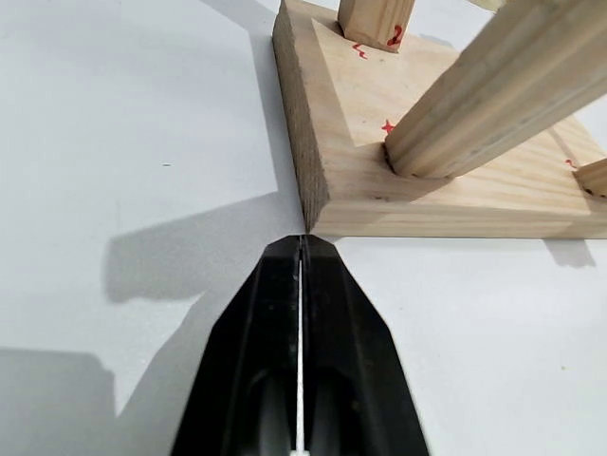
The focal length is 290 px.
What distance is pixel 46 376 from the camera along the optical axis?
77 millimetres

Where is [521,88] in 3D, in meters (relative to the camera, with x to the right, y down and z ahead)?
(0.060, -0.040, 0.078)

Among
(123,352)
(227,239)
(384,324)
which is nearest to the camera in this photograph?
(384,324)

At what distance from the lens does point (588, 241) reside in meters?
0.190

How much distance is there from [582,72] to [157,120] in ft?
0.472

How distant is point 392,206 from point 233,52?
13.2cm

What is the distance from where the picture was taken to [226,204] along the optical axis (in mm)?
117

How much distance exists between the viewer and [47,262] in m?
0.089

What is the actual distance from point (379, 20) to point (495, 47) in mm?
112

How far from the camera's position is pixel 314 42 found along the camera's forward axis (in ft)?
0.470

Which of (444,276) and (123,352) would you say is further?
(444,276)

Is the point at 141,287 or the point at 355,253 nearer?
the point at 141,287

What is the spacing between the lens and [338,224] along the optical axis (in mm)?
110

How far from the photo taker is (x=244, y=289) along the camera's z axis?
0.070 meters

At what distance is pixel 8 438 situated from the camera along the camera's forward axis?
6.7cm

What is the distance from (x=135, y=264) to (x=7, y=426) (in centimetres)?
5.0

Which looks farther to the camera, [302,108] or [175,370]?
[302,108]

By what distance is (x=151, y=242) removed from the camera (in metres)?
0.102

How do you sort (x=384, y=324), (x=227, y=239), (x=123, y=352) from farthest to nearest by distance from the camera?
(x=227, y=239) > (x=123, y=352) > (x=384, y=324)

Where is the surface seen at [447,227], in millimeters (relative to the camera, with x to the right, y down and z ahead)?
(68, -4, 134)

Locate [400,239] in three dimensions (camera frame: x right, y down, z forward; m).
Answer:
(0.046, 0.002, 0.133)

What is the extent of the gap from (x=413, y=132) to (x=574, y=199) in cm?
11.7

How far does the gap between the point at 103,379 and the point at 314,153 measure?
0.326ft
